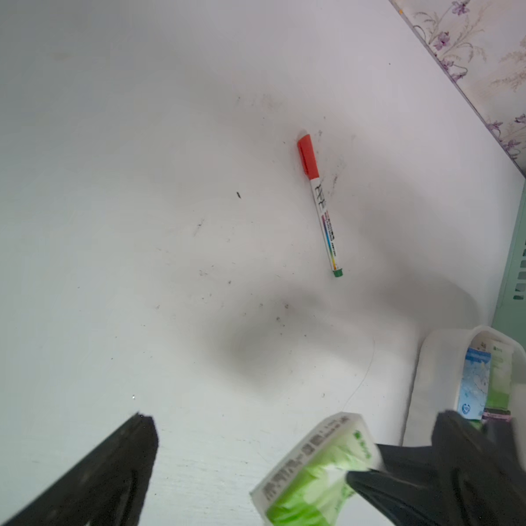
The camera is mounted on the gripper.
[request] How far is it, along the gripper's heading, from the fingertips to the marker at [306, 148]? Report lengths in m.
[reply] Around 0.256 metres forward.
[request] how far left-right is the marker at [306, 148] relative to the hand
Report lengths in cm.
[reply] Should be 1.0 centimetres to the right.
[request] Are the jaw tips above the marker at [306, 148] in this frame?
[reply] No.
